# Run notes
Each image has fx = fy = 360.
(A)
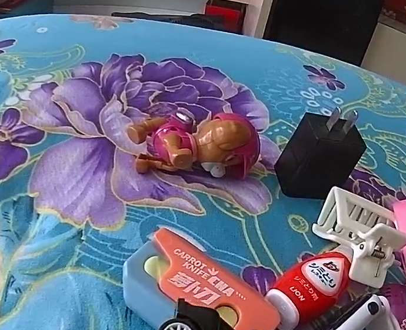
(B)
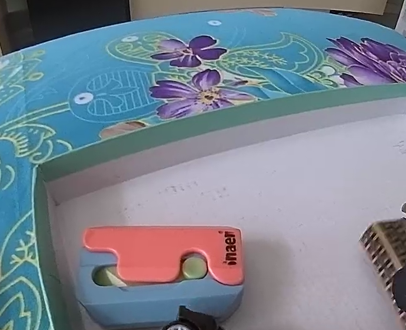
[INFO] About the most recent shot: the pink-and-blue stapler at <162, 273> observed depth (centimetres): 13.9
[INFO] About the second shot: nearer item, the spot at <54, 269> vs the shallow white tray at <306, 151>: spot at <54, 269>
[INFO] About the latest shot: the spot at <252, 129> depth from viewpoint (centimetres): 22.4
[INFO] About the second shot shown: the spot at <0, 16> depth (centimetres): 93.5
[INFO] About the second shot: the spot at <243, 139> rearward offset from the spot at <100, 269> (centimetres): 8.3
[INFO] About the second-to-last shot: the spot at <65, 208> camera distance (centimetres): 19.2
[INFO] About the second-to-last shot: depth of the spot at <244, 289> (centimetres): 14.7
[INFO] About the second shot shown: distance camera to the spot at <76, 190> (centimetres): 19.2
